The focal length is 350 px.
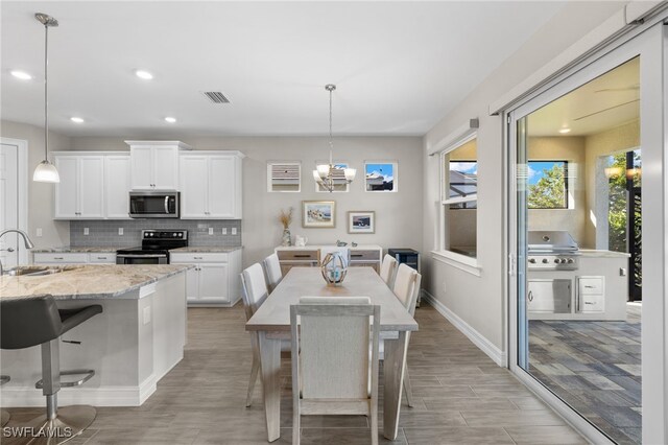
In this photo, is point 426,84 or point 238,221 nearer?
point 426,84

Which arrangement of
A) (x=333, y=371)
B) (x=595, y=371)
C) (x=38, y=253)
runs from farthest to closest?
(x=38, y=253), (x=595, y=371), (x=333, y=371)

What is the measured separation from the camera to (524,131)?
2.86 meters

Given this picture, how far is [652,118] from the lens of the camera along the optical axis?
5.34ft

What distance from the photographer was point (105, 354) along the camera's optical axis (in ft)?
8.12

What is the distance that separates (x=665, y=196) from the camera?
5.15ft

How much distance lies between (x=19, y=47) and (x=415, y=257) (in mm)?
4833

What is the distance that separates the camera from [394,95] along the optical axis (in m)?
3.86

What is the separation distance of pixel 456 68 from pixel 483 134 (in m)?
0.70

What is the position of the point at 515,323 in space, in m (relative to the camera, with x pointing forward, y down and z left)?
(2.94, 0.84, -1.51)

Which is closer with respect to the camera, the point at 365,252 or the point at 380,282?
the point at 380,282

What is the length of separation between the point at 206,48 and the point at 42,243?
14.9ft

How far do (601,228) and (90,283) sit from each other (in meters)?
3.20

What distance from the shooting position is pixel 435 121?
4.87 meters

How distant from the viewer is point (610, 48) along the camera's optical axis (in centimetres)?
186

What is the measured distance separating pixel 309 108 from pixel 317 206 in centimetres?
186

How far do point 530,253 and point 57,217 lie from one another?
6.33 metres

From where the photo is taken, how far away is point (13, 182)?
192 inches

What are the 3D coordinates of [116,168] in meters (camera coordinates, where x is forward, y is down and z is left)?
(5.34, -0.82, 3.30)

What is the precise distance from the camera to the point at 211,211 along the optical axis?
538 centimetres

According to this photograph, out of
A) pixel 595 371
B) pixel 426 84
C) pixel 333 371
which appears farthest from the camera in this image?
pixel 426 84

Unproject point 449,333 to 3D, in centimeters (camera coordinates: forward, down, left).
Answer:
(394, 125, -129)

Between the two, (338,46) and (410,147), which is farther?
(410,147)
